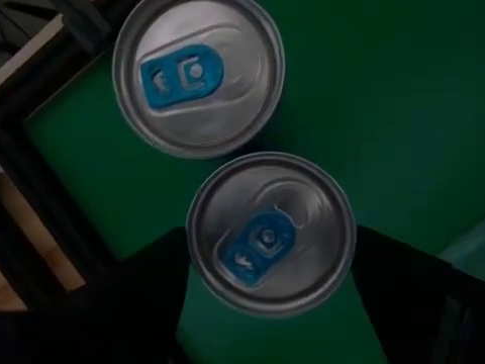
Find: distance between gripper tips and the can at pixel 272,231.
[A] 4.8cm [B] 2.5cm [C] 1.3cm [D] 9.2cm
C

